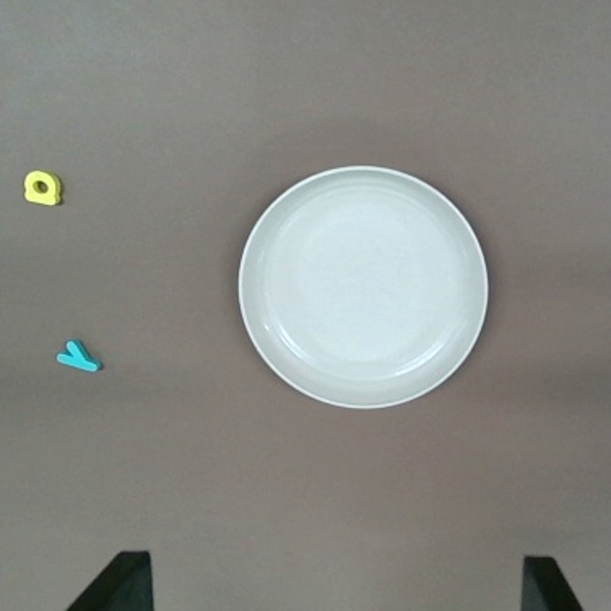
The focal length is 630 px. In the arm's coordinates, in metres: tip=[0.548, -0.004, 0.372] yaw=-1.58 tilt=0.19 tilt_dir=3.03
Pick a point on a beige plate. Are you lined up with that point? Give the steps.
Beige plate: at (363, 288)
Where the gripper would land: (375, 279)
Gap right in the image ~ -0.010 m
Gap up in the image ~ -0.007 m
Image right, in the arm's axes = (cos(yaw), sin(yaw)) = (cos(-1.58), sin(-1.58)) = (-0.009, -1.000)
Image up, in the arm's axes = (-sin(yaw), cos(yaw)) = (1.000, -0.009)
Move = gap right * image right + gap up * image up = -0.010 * (-0.009, -1.000) + (-0.007) * (1.000, -0.009) = (-0.007, 0.010) m
New position = tip + move = (0.548, -0.004) + (-0.007, 0.010) = (0.541, 0.006) m
Length of the move = sqrt((-0.007)**2 + 0.010**2) = 0.012 m
Lined up (within 0.02 m)? 0.012 < 0.02, so yes
